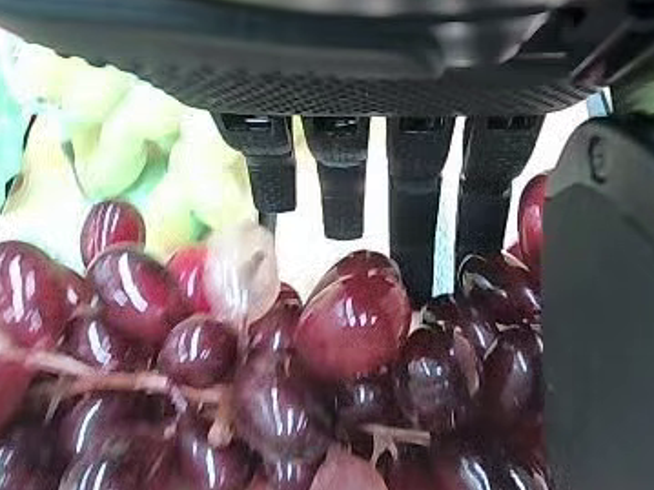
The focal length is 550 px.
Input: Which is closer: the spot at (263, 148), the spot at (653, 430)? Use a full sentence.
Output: Between the spot at (263, 148) and the spot at (653, 430), the one closer to the camera is the spot at (653, 430).
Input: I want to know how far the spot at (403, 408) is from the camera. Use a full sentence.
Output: Seen from the camera, the spot at (403, 408) lies at a depth of 0.111 m.
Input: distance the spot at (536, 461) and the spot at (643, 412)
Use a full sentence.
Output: The 3D distance between the spot at (536, 461) and the spot at (643, 412) comes to 0.053 m.
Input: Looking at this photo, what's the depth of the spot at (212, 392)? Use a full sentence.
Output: Seen from the camera, the spot at (212, 392) lies at a depth of 0.128 m.
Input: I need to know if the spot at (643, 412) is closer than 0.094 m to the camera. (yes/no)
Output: yes
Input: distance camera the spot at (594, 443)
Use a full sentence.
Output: The distance between the lens and the spot at (594, 443) is 0.070 m.
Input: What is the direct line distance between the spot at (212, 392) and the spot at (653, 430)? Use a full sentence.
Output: In the real scene, the spot at (212, 392) and the spot at (653, 430) are separated by 0.095 m, point to point.
